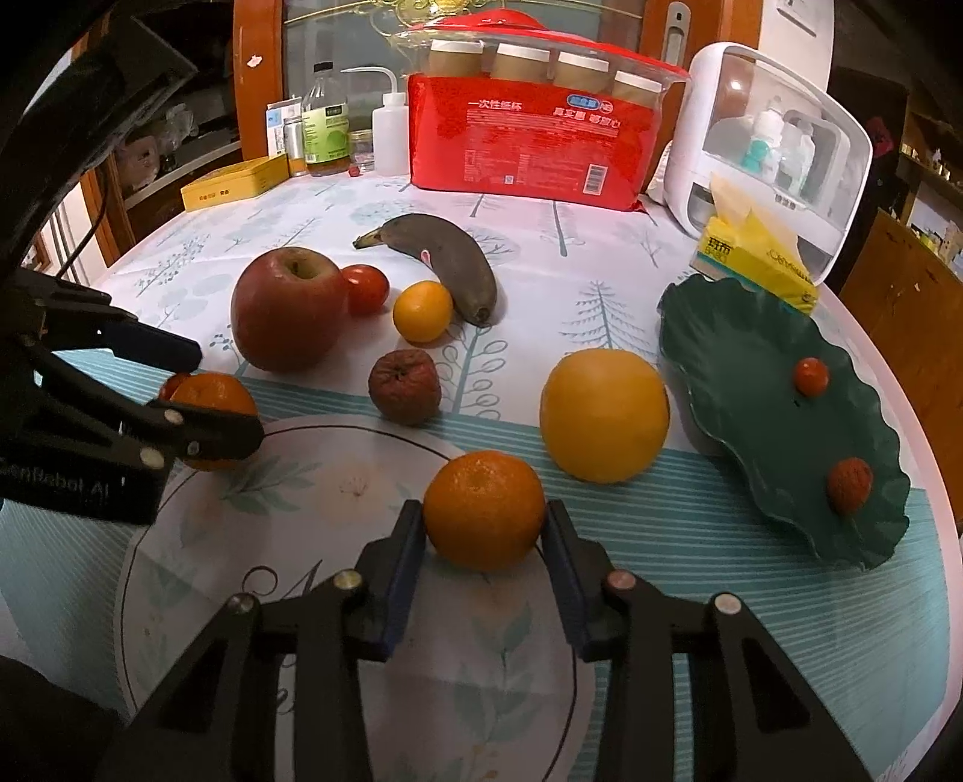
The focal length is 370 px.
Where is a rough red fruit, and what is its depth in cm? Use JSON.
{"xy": [402, 381], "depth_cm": 14.3}
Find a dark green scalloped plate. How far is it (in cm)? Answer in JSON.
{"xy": [737, 343], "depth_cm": 21.7}
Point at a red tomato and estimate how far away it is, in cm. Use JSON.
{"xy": [369, 286], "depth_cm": 19.3}
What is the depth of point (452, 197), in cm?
35.8
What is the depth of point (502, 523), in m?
0.100
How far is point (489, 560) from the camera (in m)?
0.103
